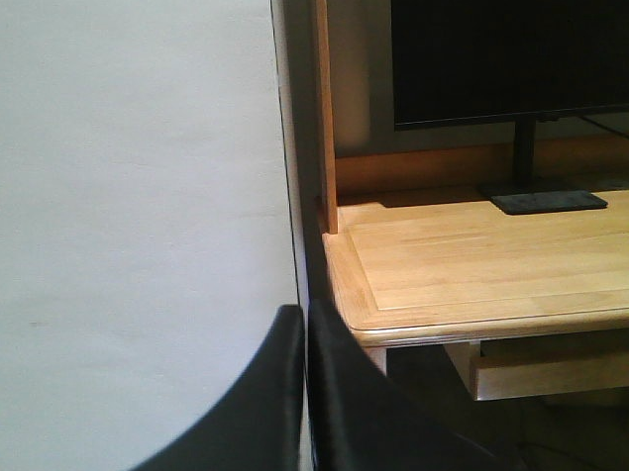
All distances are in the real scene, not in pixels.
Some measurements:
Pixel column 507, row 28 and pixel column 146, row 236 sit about 677 millimetres from each other.
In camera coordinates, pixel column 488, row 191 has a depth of 953 millimetres.
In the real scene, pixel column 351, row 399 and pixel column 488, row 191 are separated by 941 millimetres, point to point.
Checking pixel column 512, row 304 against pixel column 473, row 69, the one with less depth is pixel column 512, row 304.
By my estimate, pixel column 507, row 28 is 793 millimetres from the camera.
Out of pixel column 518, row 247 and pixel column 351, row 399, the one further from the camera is pixel column 518, row 247.
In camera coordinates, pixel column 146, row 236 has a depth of 808 millimetres.
